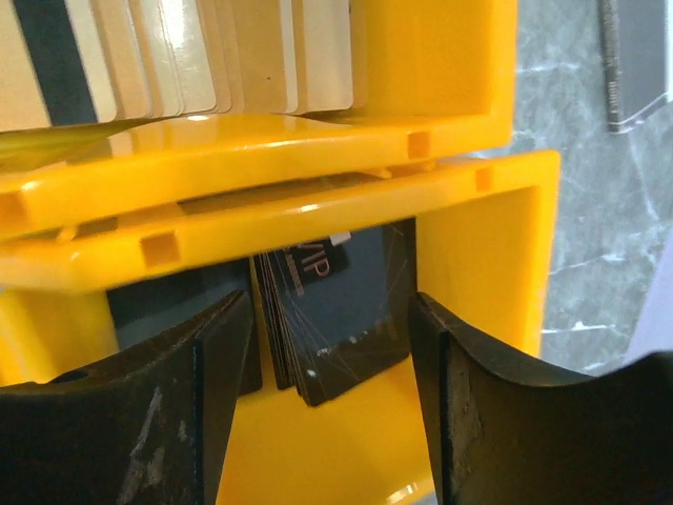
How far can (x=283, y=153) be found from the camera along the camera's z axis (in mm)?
91

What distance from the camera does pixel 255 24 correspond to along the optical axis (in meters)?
0.132

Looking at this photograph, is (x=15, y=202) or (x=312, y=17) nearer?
(x=15, y=202)

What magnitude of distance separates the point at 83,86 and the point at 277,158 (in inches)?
2.69

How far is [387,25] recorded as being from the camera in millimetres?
134

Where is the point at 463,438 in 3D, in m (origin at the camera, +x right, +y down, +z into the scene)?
(0.024, 0.039, 0.084)

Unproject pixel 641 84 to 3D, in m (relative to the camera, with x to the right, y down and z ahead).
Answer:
(0.186, -0.103, 0.256)

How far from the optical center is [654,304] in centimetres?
36.0

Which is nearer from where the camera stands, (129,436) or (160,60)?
(129,436)

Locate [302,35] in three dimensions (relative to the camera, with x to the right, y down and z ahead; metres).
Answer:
(-0.014, -0.071, 0.137)

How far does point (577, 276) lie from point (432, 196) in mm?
241

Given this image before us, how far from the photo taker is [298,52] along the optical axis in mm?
138

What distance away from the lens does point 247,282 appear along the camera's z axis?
0.583 feet

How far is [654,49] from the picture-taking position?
0.822ft

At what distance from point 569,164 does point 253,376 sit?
0.745 feet

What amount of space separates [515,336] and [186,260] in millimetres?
121

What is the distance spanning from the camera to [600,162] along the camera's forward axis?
10.83 inches

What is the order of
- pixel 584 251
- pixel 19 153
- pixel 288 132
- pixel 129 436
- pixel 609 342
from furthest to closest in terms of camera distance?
pixel 609 342 > pixel 584 251 > pixel 19 153 > pixel 288 132 > pixel 129 436

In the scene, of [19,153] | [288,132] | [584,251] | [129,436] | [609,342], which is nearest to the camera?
[129,436]

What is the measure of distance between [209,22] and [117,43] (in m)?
0.028

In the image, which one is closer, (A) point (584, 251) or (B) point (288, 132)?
(B) point (288, 132)

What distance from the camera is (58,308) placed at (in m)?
0.117

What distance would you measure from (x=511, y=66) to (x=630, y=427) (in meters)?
0.102
